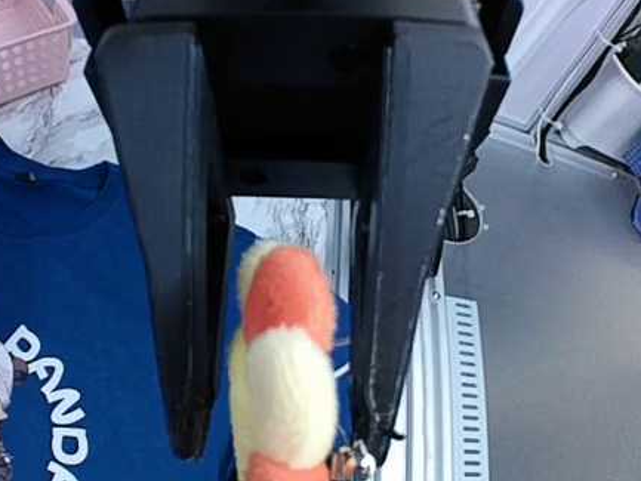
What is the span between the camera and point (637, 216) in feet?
2.279

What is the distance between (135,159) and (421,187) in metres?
0.049

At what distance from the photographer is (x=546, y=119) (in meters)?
0.708

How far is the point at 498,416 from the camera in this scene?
0.456 m

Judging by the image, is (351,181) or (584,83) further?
(584,83)

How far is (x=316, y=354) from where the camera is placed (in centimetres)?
6.3

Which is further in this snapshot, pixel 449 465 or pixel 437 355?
pixel 437 355

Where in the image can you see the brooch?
(350, 463)

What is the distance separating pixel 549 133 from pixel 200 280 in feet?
2.560

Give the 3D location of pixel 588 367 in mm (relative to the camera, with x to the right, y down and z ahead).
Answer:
(313, 150, 522)

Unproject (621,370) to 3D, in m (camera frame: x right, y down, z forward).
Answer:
(0.370, 0.162, 0.534)

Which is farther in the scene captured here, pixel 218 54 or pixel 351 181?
pixel 351 181

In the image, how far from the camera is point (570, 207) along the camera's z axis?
670mm

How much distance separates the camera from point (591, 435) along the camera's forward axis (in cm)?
47.2

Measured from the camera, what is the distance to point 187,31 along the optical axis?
8.4 cm

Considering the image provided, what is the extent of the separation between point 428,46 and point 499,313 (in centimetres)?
48.9

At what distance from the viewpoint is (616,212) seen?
70.6 cm

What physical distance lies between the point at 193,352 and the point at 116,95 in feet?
0.154
